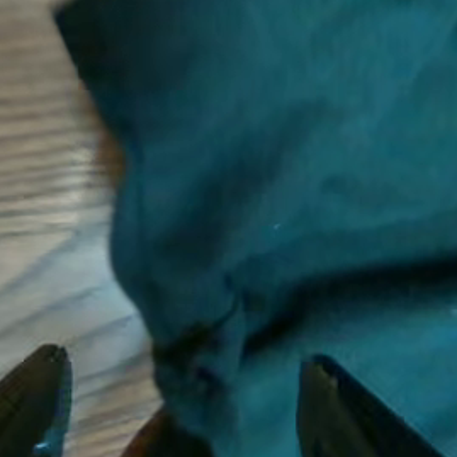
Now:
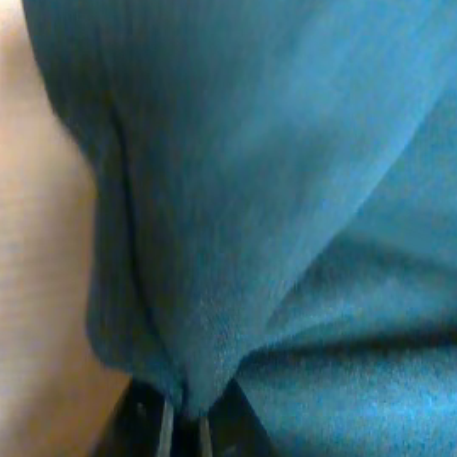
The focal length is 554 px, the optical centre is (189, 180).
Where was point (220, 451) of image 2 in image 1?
on the gripper
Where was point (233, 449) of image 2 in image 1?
on the gripper
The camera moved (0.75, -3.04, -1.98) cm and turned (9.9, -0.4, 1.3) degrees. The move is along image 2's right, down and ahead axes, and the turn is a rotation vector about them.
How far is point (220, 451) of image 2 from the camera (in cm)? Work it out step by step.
In image 1: it moves with the camera, so can't triangulate
Depth by eye ≈ 6.0 cm
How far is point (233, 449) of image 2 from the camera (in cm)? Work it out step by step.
In image 1: it moves with the camera, so can't triangulate
Depth by eye ≈ 6.1 cm
